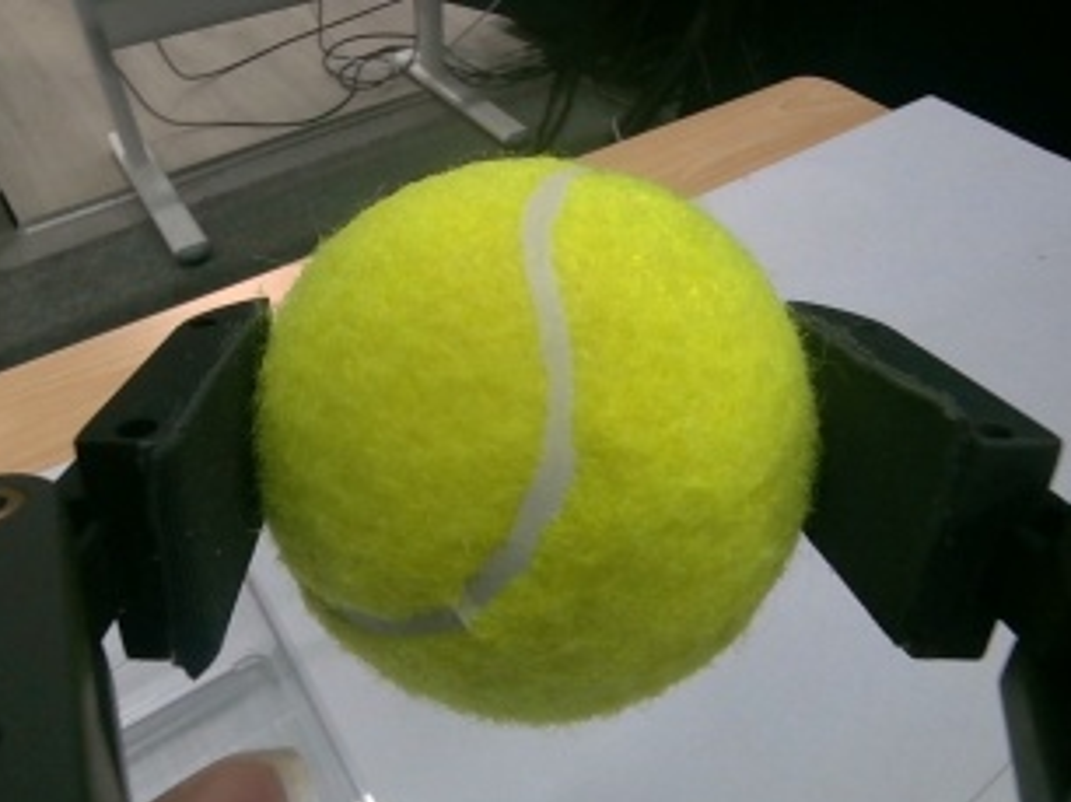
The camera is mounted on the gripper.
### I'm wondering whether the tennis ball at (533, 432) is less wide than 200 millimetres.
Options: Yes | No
Yes

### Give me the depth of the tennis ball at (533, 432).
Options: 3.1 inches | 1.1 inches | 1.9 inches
3.1 inches

